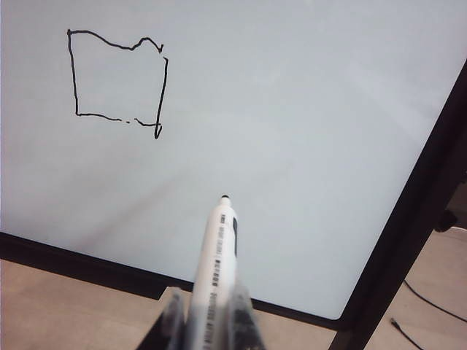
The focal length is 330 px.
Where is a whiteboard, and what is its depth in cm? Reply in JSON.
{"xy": [292, 109], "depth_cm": 29.7}
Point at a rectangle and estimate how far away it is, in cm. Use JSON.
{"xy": [116, 81], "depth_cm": 31.2}
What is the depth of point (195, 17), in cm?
27.8
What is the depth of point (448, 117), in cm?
27.7
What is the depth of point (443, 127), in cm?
28.1
